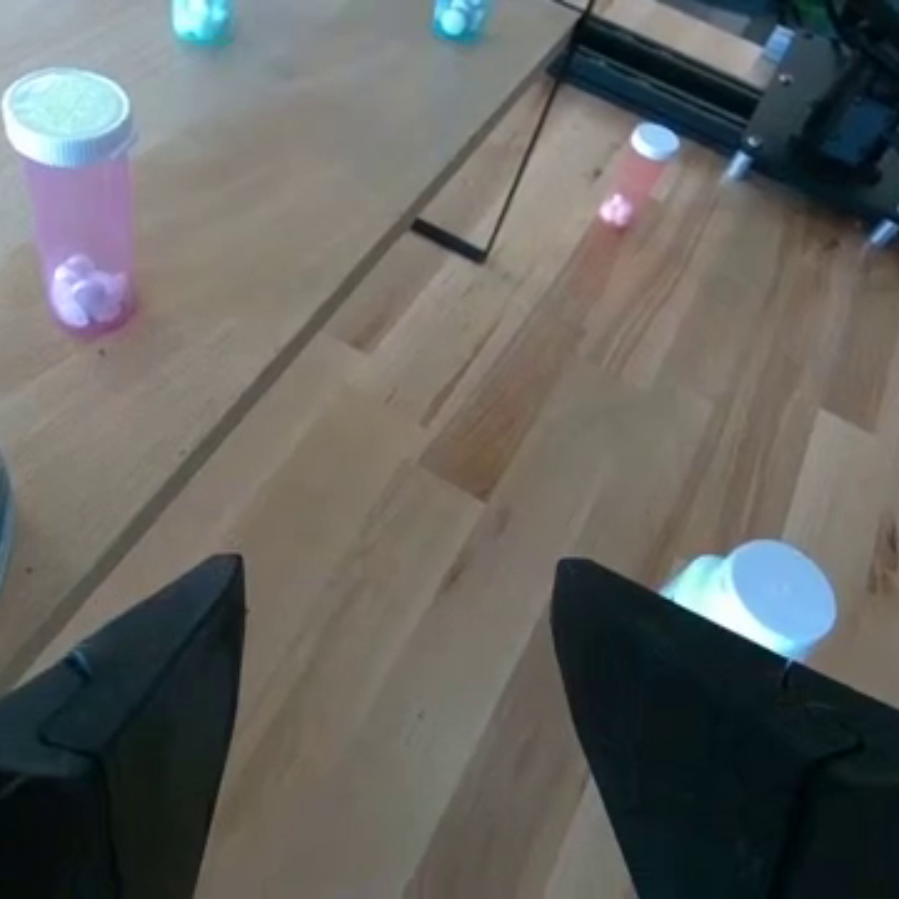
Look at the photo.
Q: To move the white cap @ (66,103) toward the middle of the image, do I slide it left or right? Answer in JSON.
A: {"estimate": "right"}
Q: The white cap @ (66,103) would linger in the frame longest under a pan in which direction, right or left? Answer in JSON.
A: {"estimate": "left"}
